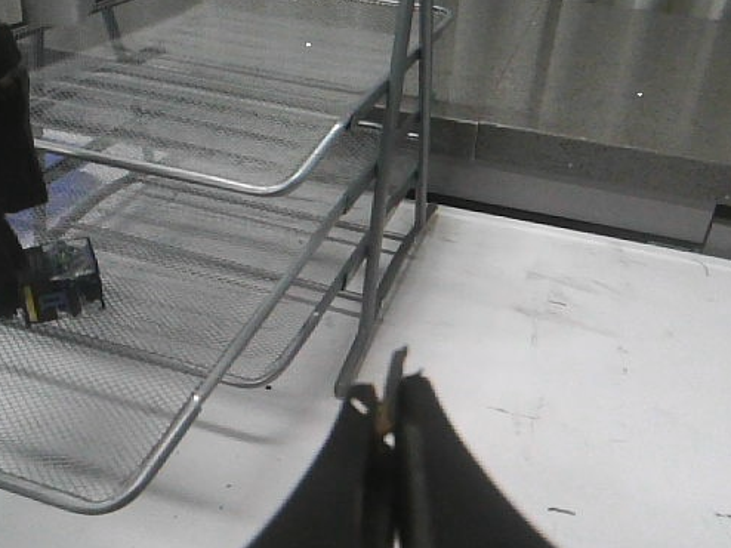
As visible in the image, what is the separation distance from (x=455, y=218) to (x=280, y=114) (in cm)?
27.1

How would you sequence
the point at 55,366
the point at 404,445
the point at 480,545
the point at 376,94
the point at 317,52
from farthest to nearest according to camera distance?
the point at 317,52, the point at 55,366, the point at 376,94, the point at 404,445, the point at 480,545

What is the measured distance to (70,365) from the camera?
0.504 meters

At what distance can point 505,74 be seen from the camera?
0.807 m

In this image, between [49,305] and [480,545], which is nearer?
[480,545]

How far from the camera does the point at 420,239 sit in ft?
2.203

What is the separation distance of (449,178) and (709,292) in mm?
256

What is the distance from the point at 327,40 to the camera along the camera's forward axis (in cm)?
63.4

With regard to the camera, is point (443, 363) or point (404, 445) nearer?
point (404, 445)

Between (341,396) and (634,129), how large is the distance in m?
0.399

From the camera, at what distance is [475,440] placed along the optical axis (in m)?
0.469

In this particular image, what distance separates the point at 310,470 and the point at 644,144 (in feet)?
2.095

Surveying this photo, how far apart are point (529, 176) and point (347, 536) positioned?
64.9 centimetres

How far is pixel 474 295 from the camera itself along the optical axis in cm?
60.3

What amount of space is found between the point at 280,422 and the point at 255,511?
68 millimetres

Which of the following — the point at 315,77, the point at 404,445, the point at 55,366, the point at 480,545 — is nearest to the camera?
the point at 480,545

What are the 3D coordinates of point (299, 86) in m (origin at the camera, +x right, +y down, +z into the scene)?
(-0.049, -0.140, 0.538)

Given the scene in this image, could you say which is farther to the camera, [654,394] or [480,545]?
[654,394]

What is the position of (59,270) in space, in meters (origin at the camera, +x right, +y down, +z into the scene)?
(-0.161, -0.002, 0.390)

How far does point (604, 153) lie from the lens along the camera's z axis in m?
0.655

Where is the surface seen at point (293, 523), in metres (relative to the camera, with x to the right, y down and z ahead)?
(-0.007, 0.025, 0.076)

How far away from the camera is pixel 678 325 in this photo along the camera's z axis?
58.6cm

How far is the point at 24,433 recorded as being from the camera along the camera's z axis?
1.481 feet
